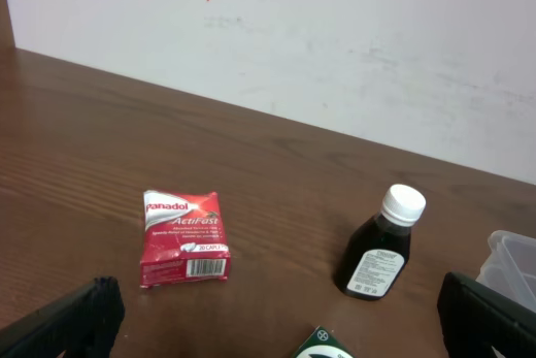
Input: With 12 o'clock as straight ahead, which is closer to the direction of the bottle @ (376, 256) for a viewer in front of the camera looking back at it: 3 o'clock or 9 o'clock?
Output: 9 o'clock.
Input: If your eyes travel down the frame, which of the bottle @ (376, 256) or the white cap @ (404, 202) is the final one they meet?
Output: The bottle.
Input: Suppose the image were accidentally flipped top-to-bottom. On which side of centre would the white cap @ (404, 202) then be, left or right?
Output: Right.
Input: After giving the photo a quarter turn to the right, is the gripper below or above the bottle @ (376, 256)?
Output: Above.
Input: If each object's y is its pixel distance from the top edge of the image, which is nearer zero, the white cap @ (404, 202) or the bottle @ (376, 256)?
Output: The white cap.
